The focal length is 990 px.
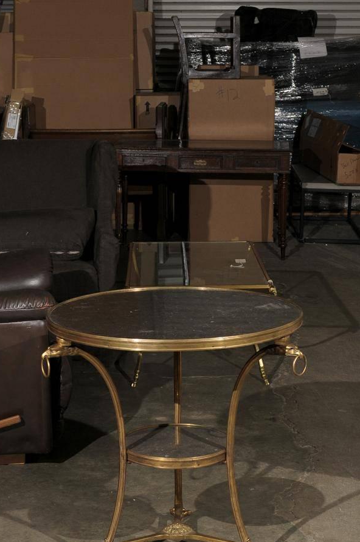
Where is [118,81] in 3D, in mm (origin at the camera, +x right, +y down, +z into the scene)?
(-457, -1400, 7309)

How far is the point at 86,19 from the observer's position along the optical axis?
7267mm

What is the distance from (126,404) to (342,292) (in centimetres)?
217

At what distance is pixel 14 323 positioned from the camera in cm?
305

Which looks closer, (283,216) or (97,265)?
(97,265)

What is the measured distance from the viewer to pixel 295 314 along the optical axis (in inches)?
102

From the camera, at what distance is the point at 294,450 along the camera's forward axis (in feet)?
11.2

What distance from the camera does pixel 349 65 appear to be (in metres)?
8.24

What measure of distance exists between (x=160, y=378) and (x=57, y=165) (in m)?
1.60

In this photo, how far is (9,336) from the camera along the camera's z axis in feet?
10.00

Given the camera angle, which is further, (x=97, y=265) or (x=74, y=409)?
(x=97, y=265)

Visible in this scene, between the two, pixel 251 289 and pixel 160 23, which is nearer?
pixel 251 289

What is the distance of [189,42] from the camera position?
26.0ft

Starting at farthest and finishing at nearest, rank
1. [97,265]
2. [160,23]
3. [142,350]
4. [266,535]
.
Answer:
[160,23] → [97,265] → [266,535] → [142,350]

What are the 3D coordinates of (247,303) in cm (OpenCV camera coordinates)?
(19, 9, 276)

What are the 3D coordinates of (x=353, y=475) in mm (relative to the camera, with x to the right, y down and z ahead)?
(555, 657, 3196)

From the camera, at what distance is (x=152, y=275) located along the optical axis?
4.20 m

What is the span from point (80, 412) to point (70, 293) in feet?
2.79

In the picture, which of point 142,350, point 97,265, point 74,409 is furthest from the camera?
point 97,265

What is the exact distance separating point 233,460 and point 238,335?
0.69 m

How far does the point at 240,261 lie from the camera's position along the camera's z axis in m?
4.55

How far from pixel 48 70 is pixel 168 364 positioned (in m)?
3.45

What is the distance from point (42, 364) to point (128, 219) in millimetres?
4969
